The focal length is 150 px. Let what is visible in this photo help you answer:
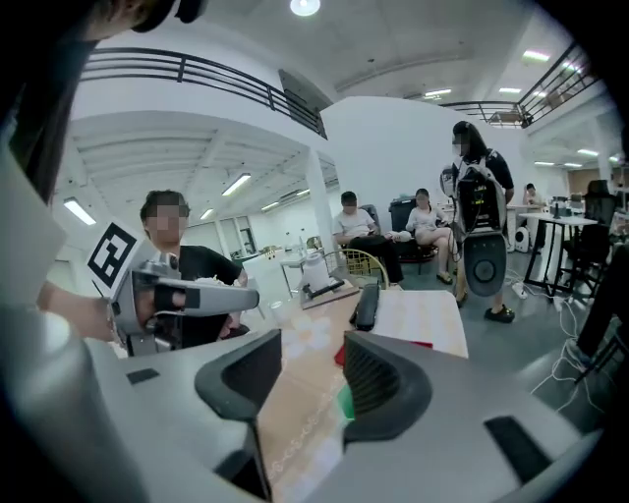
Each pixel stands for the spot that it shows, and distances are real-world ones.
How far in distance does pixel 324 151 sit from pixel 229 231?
4270mm

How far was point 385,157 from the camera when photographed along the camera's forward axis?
8.226ft

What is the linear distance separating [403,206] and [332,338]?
2.441 meters

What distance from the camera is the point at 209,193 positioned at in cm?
317.0

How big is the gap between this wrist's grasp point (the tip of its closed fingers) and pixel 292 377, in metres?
0.285

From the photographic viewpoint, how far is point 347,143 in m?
2.786

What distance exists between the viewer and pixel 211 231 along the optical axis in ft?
16.478

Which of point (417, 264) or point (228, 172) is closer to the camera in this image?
point (417, 264)

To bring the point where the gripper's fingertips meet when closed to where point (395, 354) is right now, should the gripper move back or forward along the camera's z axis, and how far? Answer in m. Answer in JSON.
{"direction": "back", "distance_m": 0.043}

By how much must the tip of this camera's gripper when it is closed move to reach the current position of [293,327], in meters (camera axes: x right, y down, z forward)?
(-0.064, 0.186, 0.353)

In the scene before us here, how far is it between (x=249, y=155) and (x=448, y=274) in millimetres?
3667

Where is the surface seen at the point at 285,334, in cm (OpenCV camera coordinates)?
(-9.3, 25.2, 43.6)

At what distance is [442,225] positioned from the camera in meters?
1.692

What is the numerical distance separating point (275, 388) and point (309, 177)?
2905 millimetres

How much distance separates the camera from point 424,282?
1.596m

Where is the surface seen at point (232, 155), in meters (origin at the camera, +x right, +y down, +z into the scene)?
(-1.454, -1.763, 2.133)

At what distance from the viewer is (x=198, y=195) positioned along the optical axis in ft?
9.869

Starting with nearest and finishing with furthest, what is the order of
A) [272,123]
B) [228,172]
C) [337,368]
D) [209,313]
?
[209,313], [337,368], [272,123], [228,172]

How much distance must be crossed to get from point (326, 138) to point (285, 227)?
3289 mm

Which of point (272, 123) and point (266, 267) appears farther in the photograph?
point (266, 267)

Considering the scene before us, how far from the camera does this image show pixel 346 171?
300.4cm

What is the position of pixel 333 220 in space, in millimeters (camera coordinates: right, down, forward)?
(254, -471, 1962)

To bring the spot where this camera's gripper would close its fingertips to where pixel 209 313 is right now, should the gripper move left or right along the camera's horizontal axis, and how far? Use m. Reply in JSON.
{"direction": "left", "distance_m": 0.089}

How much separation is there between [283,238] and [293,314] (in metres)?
5.105

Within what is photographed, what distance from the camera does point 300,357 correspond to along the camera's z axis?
33.5cm

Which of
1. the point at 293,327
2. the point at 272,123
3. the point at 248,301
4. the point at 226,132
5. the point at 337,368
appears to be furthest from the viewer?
the point at 272,123

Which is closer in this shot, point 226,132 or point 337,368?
point 337,368
